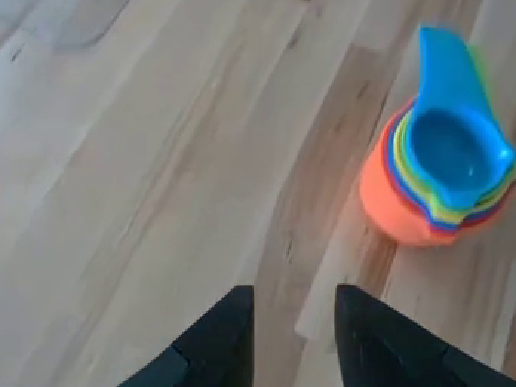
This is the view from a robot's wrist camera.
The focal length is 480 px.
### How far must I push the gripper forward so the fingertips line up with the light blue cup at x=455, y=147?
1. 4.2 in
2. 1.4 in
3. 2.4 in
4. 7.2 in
4

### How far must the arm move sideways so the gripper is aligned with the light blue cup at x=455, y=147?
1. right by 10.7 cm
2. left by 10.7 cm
1

